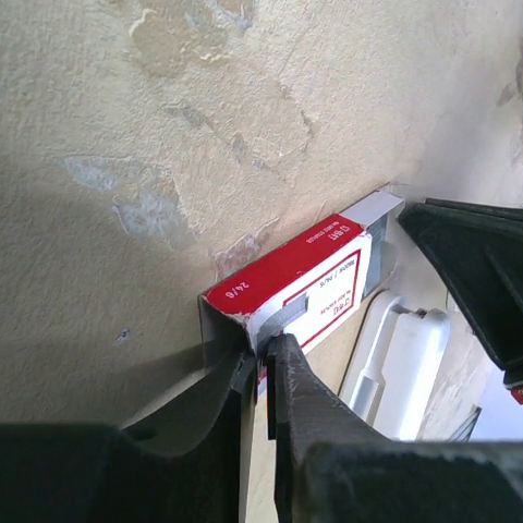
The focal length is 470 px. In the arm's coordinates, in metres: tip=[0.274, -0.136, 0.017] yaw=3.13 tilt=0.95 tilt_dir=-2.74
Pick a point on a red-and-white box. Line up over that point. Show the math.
Red-and-white box: pixel (294, 293)
Going straight down, the gripper lands at: (240, 330)
Offset right in the image ≈ 0.008 m
Offset up in the image ≈ 0.017 m
Image right, in the arm's axes = (cos(yaw), sin(yaw)) = (cos(3.13), sin(3.13)) = (-1.000, 0.012)
Image up, in the arm's axes = (-sin(yaw), cos(yaw)) = (-0.012, -1.000)
Move = offset right · image right + offset up · image up = 0.008 · (-1.000, 0.012) + 0.017 · (-0.012, -1.000) = (-0.008, -0.017) m
New position = tip + move = (0.274, -0.136) + (-0.008, -0.017) = (0.266, -0.153) m
Length of the move = √((-0.008)² + (-0.017)²) = 0.019 m
Lined up already (within 0.02 m)? 0.019 < 0.02, so yes
